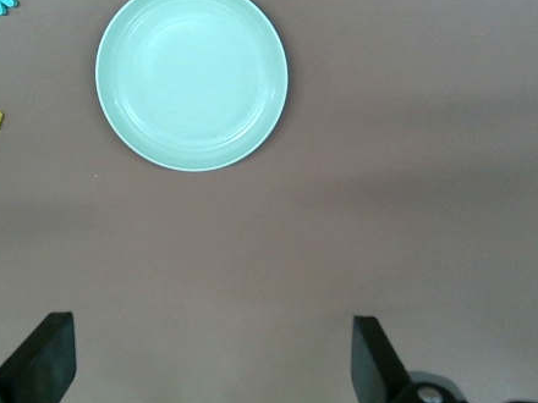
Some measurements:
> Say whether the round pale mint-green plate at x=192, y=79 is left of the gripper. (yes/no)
Yes
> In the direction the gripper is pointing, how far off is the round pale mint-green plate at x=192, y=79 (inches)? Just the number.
14.2
